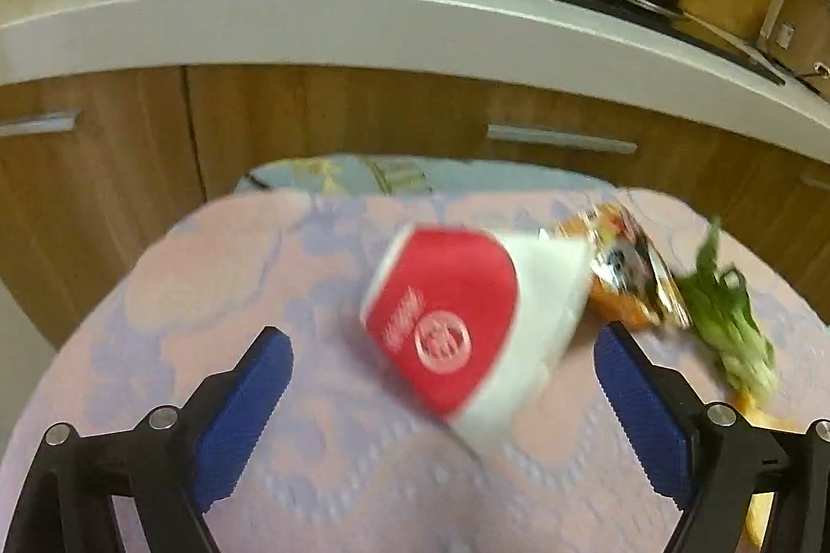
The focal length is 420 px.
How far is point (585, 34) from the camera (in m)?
0.260
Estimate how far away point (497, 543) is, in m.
0.123
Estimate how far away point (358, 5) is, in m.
0.226
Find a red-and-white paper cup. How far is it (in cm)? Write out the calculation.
Pixel: (477, 315)
Opposite edges: (379, 268), (559, 361)
Size in pixels = √((559 - 379)² + (361 - 268)²) = 203 px
True size ≈ 7.6 cm
Depth = focal length × true size / size in pixels = 420 × 7.6 / 203 = 15.7 cm
